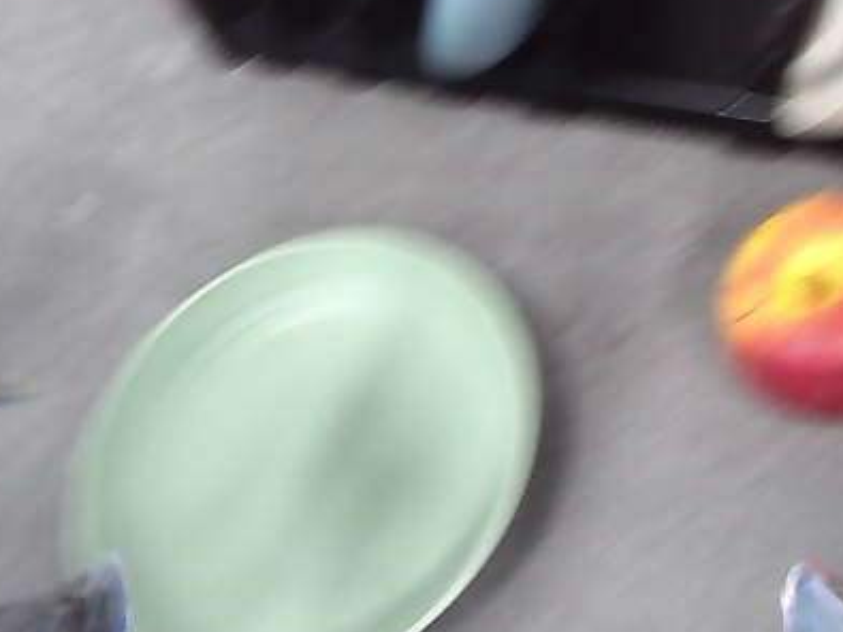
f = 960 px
<question>From the camera's view, to reach the apple, which way must the green plate at (306,460) travel horizontally?</question>
<answer>right</answer>
<question>Up or down in the image: which way must the apple move to reach the green plate at (306,460)?</question>
<answer>down</answer>
